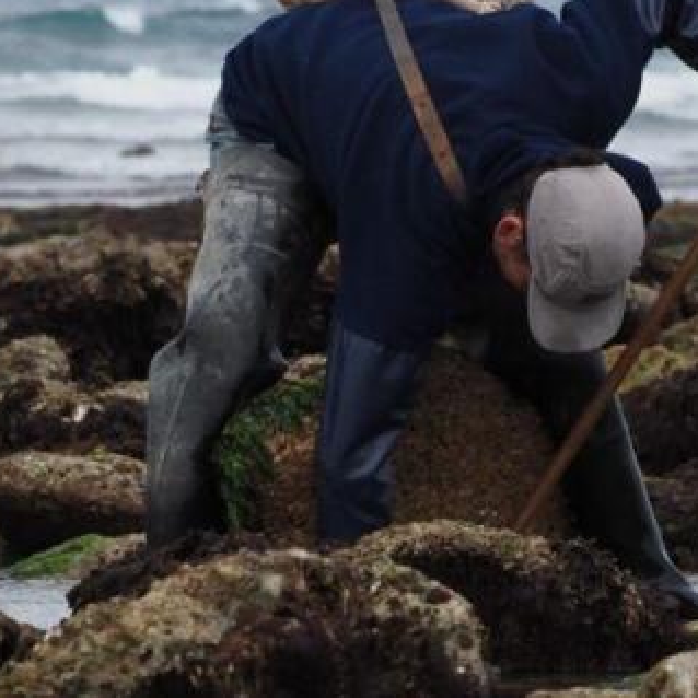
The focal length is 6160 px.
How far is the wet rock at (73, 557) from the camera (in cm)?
1639.1
